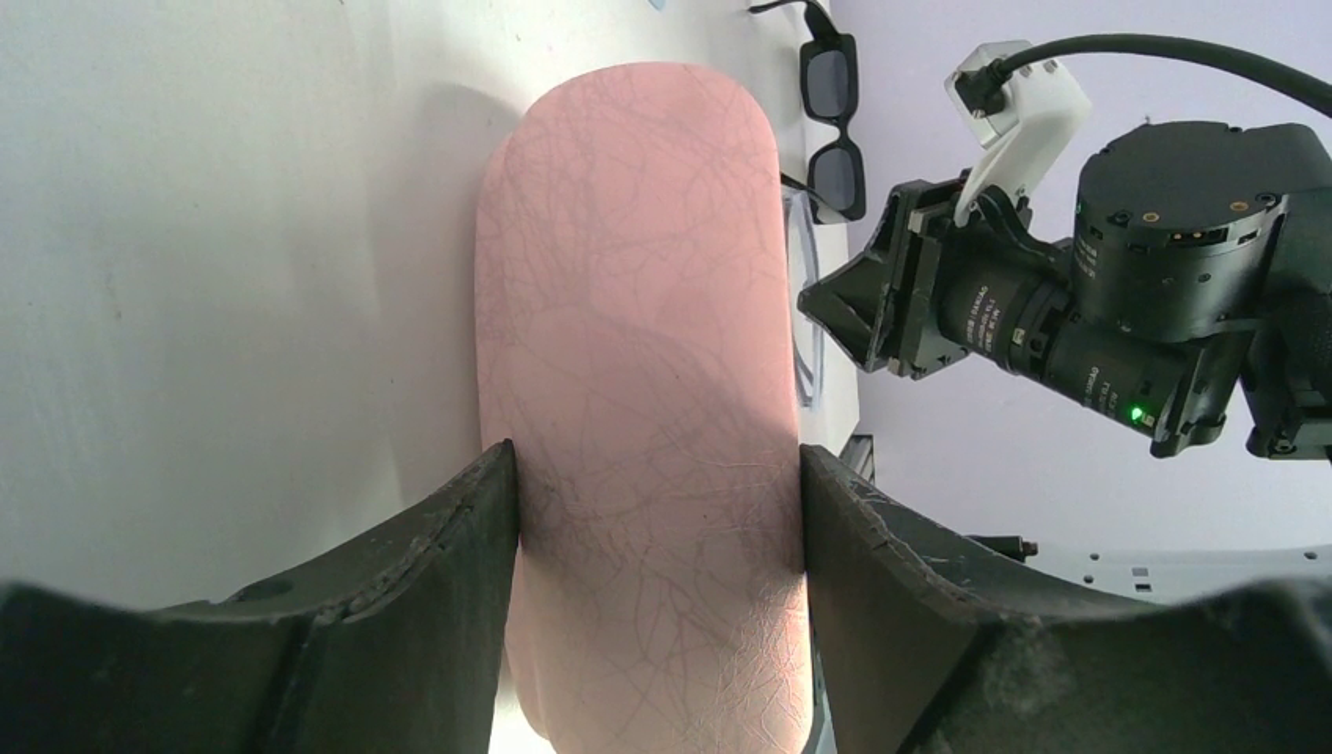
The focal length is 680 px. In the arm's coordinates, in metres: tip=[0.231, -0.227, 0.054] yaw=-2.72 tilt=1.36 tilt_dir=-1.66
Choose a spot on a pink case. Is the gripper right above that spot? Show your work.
Pink case: at (629, 267)
Where the gripper would land: (473, 464)
Offset right in the picture ≈ -0.024 m (measured parallel to the ground, though from here the point appears right of the landing spot)
Offset up in the picture ≈ 0.037 m
Picture right, in the arm's axes = (cos(yaw), sin(yaw)) = (cos(-2.72), sin(-2.72)) = (-0.912, -0.409)
Picture up, in the arm's axes = (-sin(yaw), cos(yaw)) = (0.409, -0.912)
Move = offset right × picture right + offset up × picture up = -0.024 × (-0.912, -0.409) + 0.037 × (0.409, -0.912) = (0.037, -0.024) m
Goal = tip + move = (0.231, -0.227) + (0.037, -0.024) = (0.268, -0.251) m
Length of the move = √(0.037² + (-0.024)²) = 0.044 m
Lined up (within 0.02 m)? 0.044 ≥ 0.02, so no
